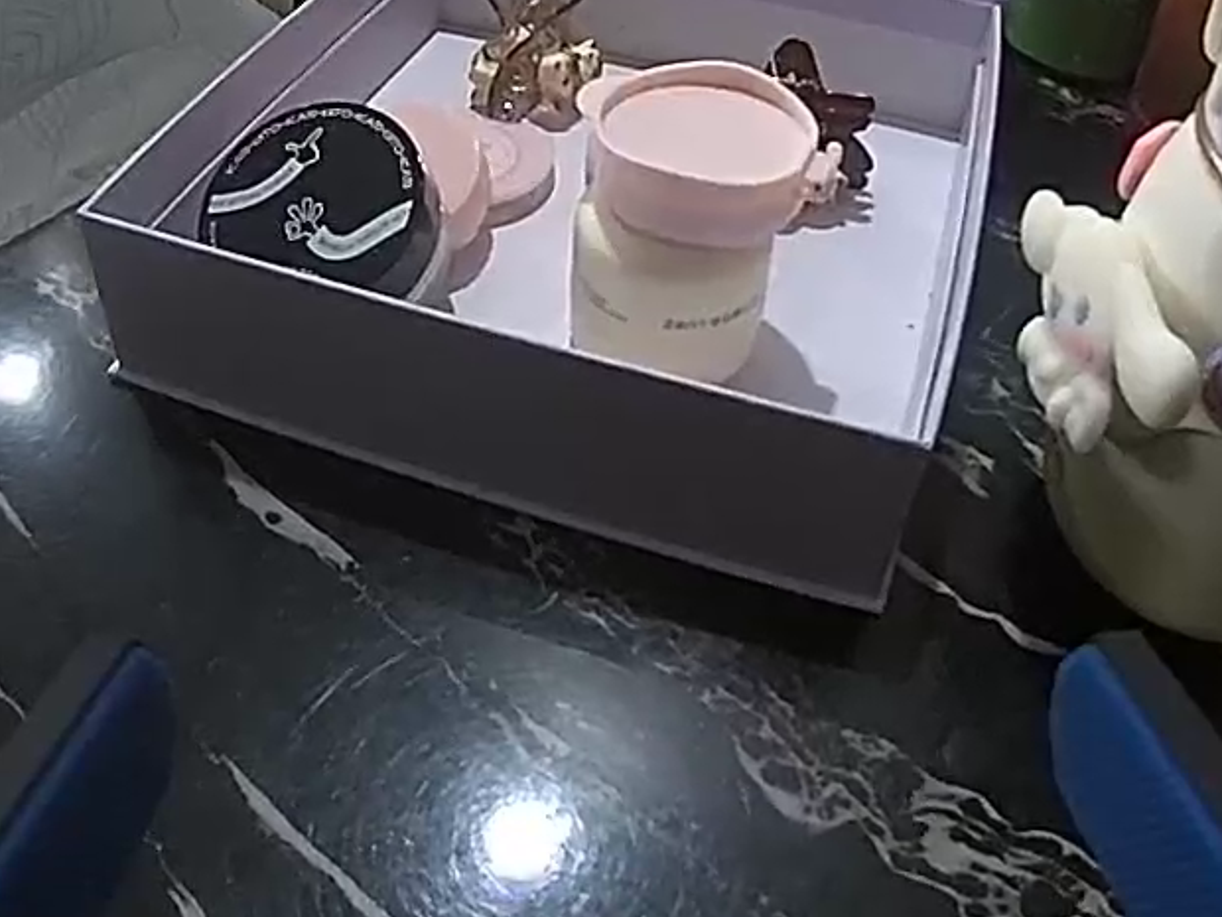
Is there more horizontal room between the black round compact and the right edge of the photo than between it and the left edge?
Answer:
yes
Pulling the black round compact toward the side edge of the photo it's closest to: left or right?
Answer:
left
